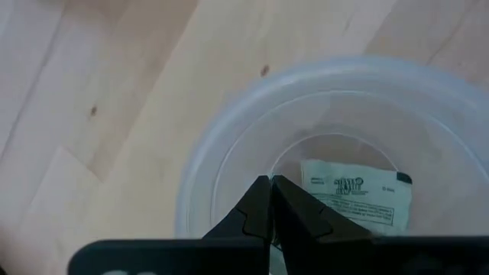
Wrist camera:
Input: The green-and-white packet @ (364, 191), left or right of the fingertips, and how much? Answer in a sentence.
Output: The lateral shift required before the jaws line up with the green-and-white packet @ (364, 191) is 4.2 cm to the right.
